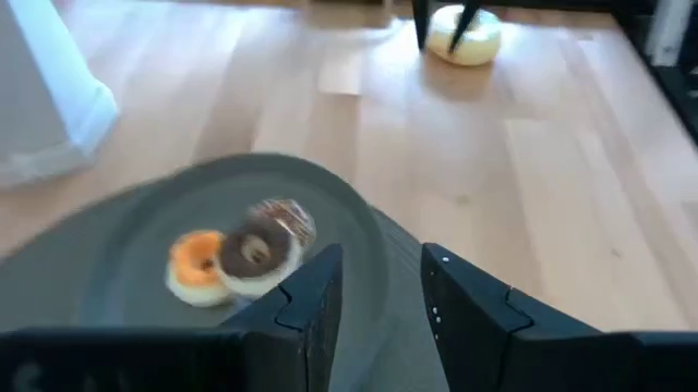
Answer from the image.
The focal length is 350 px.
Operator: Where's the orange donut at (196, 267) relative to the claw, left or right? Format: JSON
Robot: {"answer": "left"}
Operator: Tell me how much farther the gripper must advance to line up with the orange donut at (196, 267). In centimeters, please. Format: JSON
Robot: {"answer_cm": 9.9}
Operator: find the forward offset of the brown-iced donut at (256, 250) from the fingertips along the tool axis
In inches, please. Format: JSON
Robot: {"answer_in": 3.6}
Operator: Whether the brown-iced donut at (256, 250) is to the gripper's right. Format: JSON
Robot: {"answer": false}
